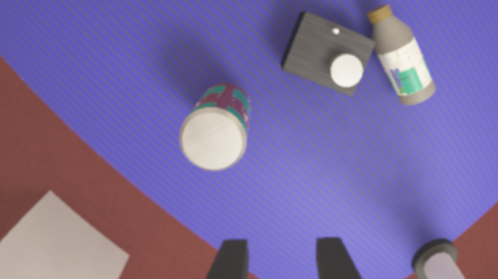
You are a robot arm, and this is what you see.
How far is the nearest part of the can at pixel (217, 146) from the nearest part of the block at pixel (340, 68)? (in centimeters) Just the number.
5.7
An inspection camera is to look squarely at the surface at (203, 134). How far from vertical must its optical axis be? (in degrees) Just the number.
0
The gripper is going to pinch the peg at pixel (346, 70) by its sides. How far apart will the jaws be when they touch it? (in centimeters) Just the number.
3.5
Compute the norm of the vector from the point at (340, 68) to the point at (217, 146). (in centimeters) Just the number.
15.1
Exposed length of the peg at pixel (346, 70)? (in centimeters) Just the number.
1.4
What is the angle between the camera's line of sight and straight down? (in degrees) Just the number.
21
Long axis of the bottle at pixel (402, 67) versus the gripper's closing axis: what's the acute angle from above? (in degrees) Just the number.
60
